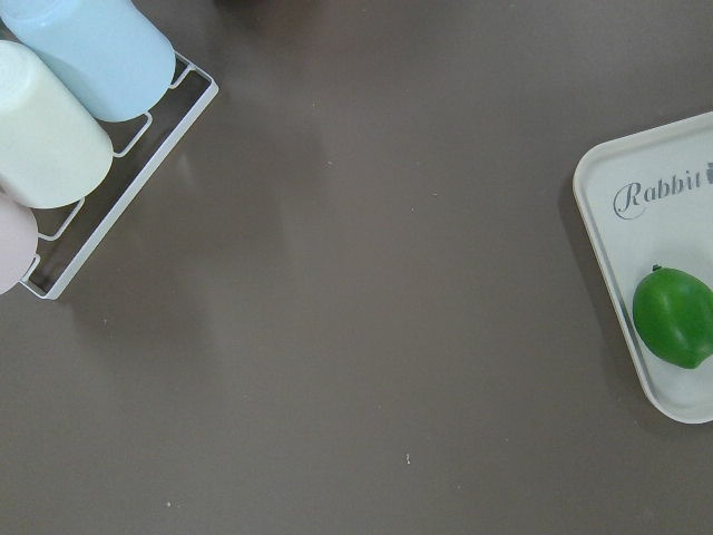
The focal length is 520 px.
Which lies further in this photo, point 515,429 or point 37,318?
point 37,318

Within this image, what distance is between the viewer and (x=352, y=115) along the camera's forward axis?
434 mm

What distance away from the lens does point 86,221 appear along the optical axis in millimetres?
433

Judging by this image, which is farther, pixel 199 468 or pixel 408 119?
pixel 408 119

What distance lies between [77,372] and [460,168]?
0.35 meters

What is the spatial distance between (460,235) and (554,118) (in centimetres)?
12.5

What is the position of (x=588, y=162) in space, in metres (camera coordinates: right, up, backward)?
(0.185, 0.087, -0.414)

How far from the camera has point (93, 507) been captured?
0.40 m

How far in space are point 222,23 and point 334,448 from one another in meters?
0.37

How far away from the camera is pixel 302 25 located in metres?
0.45

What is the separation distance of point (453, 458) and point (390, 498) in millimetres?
57

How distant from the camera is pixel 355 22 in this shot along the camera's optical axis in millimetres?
445

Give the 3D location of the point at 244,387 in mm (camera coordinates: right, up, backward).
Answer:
(-89, -92, -410)

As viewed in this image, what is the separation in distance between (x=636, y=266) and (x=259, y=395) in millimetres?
313

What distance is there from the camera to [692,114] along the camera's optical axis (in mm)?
420

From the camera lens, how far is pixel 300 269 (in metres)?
0.42

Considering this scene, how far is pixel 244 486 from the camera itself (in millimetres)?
401

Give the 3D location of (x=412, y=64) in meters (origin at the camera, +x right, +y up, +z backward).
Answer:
(0.047, 0.174, -0.437)

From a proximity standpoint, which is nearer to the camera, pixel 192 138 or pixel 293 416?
pixel 293 416

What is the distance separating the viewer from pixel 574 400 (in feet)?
1.30

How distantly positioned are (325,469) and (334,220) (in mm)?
196
